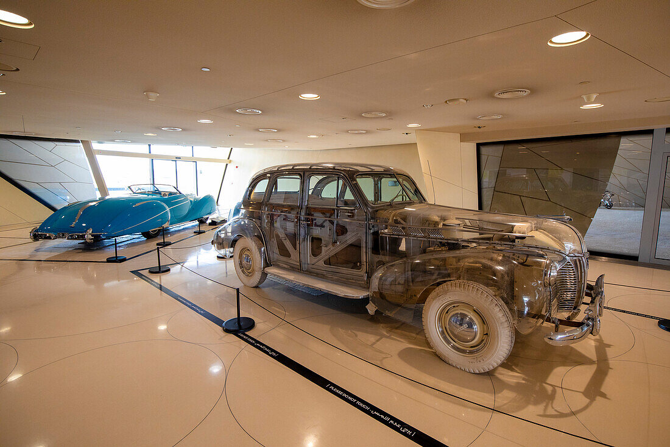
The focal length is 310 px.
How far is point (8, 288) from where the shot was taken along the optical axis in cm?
496

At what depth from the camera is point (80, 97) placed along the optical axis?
14.9ft

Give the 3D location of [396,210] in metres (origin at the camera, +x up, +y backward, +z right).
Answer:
(0.17, -3.92, 0.78)

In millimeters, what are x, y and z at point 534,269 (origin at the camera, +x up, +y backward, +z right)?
(-406, -2744, 1775)

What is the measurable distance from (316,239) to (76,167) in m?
13.6

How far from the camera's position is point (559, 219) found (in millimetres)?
3514

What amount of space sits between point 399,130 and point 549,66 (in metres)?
4.92

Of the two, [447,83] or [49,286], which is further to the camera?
[49,286]

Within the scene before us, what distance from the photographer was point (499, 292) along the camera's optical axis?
2787 mm

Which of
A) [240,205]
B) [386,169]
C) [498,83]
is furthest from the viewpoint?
[240,205]

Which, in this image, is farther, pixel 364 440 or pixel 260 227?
pixel 260 227

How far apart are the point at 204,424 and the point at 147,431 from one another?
0.39 meters

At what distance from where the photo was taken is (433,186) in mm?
7902

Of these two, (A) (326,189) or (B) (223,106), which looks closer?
(A) (326,189)

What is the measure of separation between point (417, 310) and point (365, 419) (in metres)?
2.30

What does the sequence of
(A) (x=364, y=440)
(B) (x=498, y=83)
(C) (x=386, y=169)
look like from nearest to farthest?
(A) (x=364, y=440), (B) (x=498, y=83), (C) (x=386, y=169)

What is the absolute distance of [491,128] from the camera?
23.6 feet

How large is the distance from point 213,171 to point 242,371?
1889 centimetres

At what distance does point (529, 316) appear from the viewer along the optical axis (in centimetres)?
271

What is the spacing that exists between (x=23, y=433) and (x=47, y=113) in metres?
6.03

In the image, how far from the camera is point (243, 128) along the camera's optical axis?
7.75 metres

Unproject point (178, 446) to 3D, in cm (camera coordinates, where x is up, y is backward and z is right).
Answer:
(-152, -212, -108)

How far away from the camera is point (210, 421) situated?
2338mm
